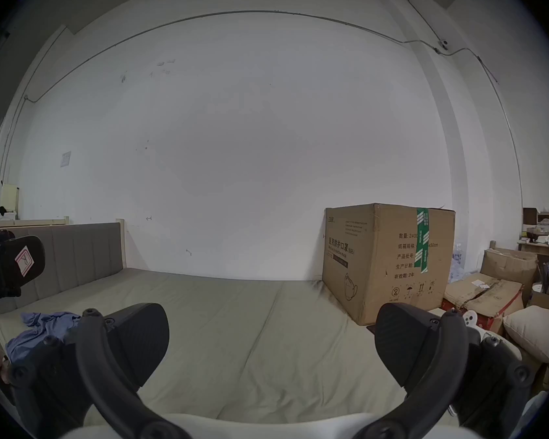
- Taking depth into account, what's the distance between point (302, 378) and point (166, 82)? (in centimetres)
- 206.1 cm.
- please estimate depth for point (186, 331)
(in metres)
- 0.547 m.
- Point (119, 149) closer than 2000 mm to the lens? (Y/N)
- Y.
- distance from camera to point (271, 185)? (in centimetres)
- 121.6 cm.
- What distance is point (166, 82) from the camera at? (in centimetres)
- 114.0 cm.
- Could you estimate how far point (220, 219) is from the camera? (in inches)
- 47.2 in.
